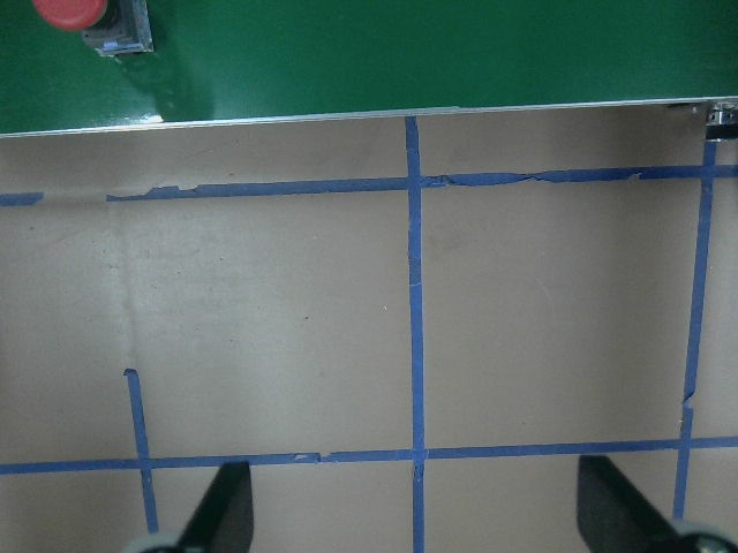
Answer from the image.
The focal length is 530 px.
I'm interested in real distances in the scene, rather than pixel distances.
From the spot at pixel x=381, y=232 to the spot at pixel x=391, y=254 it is 20 millimetres.
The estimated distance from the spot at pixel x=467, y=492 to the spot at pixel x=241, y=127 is 372 millimetres.
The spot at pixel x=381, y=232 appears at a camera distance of 437 millimetres.
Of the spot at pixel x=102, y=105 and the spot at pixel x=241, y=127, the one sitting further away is the spot at pixel x=241, y=127.
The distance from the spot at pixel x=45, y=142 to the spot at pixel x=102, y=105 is 109 millimetres.
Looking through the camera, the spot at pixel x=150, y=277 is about 443 millimetres away.
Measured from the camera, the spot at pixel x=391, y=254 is 440 millimetres away.
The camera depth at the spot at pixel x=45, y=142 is 422 millimetres.
